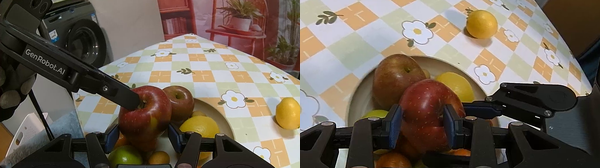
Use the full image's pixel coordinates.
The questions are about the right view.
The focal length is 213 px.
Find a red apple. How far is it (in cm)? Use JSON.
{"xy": [431, 114], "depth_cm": 15.3}
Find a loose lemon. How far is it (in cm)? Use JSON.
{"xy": [482, 24], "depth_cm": 36.4}
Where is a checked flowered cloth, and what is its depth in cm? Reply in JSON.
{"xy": [312, 16], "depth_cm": 30.1}
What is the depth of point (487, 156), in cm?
6.9
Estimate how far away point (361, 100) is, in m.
0.226
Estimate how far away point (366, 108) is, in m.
0.227
